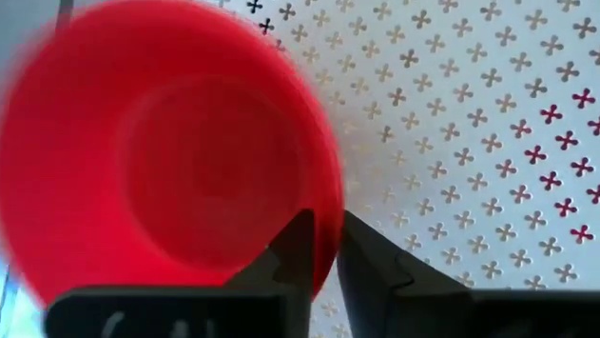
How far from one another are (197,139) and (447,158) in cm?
11.6

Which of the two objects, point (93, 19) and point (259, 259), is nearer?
point (259, 259)

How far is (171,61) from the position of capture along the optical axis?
126 mm

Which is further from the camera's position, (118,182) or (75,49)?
(118,182)

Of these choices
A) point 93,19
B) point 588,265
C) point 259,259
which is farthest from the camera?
point 588,265

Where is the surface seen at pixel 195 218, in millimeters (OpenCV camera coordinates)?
(-50, 24, 146)

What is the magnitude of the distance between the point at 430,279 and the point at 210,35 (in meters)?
0.105

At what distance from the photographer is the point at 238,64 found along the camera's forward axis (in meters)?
0.125

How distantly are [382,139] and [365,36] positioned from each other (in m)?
0.050

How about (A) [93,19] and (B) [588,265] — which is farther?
(B) [588,265]

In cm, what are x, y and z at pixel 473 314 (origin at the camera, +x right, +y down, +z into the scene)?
(2.1, 1.8, 3.7)

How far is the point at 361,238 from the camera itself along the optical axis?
0.266 ft

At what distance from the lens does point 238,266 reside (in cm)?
14.3

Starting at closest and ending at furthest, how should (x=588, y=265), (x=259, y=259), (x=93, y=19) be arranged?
(x=259, y=259)
(x=93, y=19)
(x=588, y=265)

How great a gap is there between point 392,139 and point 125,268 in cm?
13.4

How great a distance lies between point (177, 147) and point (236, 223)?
0.045m

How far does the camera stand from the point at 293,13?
0.515ft

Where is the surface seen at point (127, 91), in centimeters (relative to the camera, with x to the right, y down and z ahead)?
(-7.5, -3.3, 13.4)

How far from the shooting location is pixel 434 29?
0.458 ft

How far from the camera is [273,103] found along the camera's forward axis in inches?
5.24

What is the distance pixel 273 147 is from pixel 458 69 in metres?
0.090

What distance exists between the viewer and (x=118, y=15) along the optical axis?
0.104 meters

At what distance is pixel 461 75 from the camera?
137mm
